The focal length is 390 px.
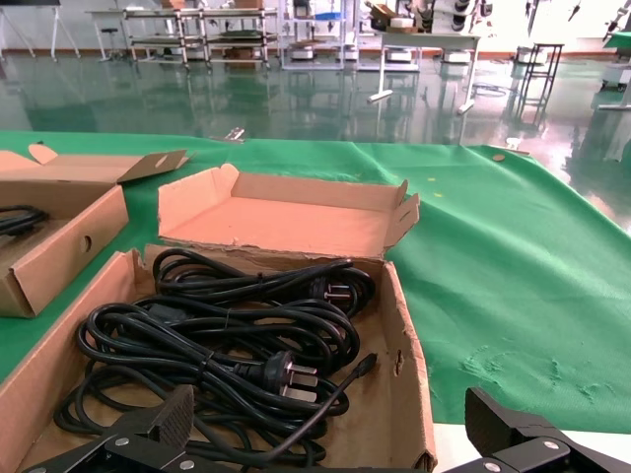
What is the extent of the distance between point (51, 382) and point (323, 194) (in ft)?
1.144

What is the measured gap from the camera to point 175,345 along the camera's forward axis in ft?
0.882

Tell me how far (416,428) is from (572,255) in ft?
0.993

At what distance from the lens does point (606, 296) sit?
34.8 centimetres

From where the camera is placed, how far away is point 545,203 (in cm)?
49.0

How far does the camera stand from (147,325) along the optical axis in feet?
0.907

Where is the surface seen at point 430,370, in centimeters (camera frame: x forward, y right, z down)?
(28.9, 8.5, 9.9)

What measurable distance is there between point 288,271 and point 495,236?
25.1 centimetres

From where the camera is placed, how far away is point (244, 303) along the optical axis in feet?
1.063

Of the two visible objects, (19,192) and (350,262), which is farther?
(19,192)

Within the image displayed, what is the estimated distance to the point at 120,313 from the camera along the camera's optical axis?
0.290m

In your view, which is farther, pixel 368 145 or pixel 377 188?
pixel 368 145

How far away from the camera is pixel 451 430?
0.247 m

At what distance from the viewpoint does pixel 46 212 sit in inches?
18.99

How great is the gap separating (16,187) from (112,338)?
0.329 m

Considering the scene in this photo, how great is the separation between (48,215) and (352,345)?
43.2cm

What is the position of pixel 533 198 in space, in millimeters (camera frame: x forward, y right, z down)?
(501, 283, -51)

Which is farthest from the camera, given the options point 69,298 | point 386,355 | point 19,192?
point 19,192

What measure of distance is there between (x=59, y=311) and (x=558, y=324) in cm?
43.9

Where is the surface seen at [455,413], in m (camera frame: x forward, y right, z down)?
(0.258, 0.093, 0.118)

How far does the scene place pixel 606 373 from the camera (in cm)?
28.0

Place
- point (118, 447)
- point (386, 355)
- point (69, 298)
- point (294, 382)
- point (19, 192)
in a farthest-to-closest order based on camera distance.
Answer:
point (19, 192), point (69, 298), point (386, 355), point (294, 382), point (118, 447)
